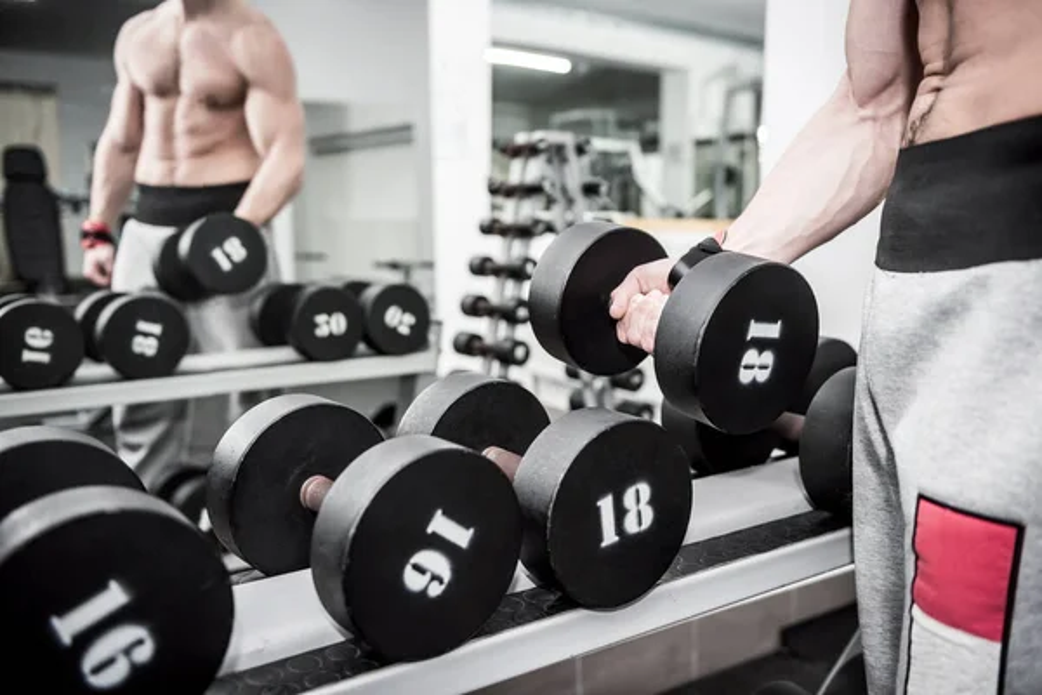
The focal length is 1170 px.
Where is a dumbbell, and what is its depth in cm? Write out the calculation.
Location: (367, 523)
Opposite edges: (217, 447), (506, 589)
Size in pixels = √((506 − 217)² + (589 − 447)²) = 322 px
True size ≈ 26.0 cm
Depth = focal length × true size / size in pixels = 1170 × 26.0 / 322 = 94.5 cm
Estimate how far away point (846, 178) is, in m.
1.06
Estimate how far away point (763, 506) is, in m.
1.17
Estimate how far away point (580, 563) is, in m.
0.99
